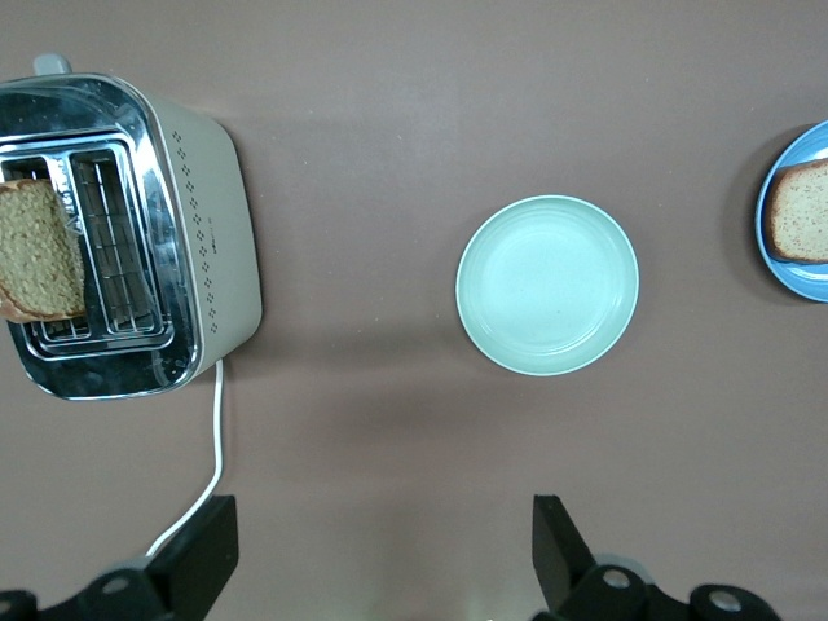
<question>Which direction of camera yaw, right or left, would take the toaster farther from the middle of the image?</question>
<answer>Right</answer>
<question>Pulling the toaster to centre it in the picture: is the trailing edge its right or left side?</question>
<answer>Left</answer>
